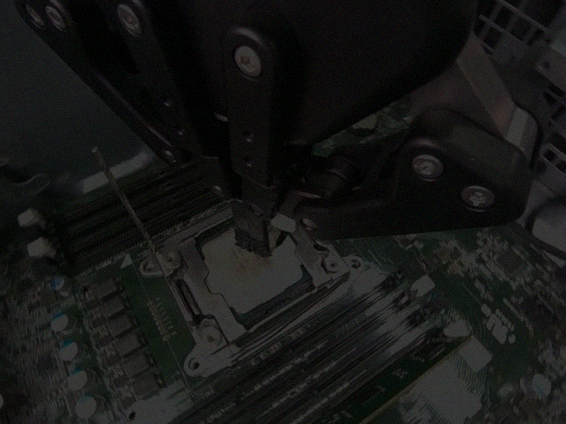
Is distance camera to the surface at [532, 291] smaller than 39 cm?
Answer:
Yep.
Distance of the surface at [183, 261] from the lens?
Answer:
18.3 cm.
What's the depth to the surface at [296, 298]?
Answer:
17.4 cm.
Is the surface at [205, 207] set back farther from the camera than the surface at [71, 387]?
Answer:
Yep.
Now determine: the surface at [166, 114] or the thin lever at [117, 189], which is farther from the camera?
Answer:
The thin lever at [117, 189].
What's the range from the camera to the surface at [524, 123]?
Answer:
7.0 cm.
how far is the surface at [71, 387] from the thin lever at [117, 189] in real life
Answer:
10.5 cm.
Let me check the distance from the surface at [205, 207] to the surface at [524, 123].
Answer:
16.2 cm.
